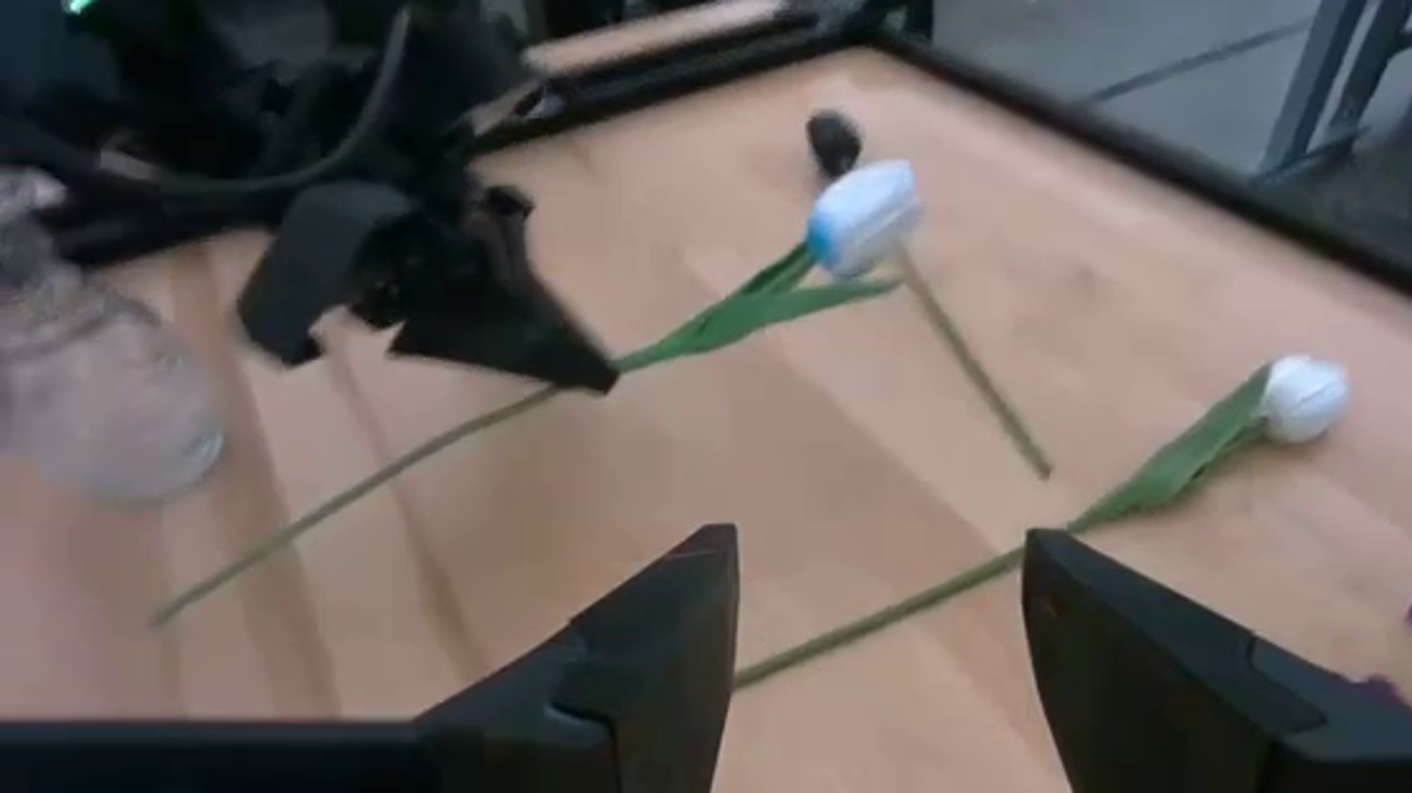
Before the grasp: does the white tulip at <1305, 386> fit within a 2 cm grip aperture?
No.
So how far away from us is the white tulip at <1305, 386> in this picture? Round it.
35 cm.
